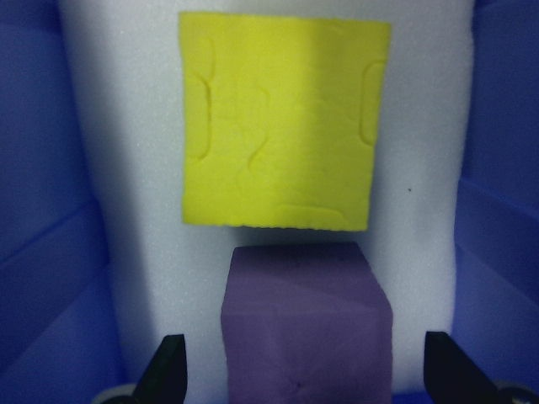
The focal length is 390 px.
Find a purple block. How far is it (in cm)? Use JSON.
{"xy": [307, 320], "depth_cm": 13.9}
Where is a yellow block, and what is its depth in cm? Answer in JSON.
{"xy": [282, 122], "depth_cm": 12.8}
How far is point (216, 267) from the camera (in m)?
0.193
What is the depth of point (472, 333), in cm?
18.6
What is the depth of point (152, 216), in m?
0.184
